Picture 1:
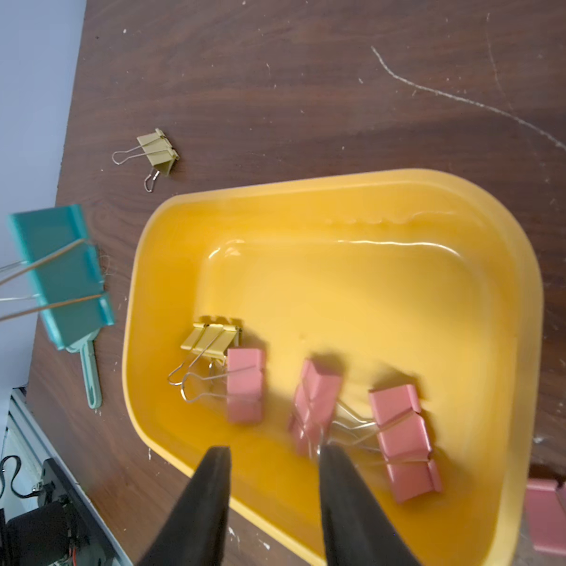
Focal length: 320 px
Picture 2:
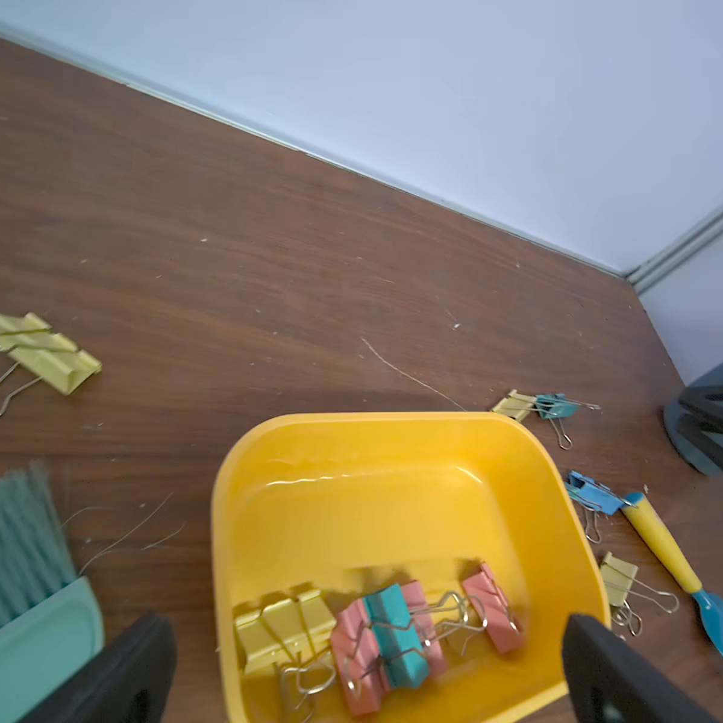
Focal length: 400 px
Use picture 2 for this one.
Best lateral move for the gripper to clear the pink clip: left.
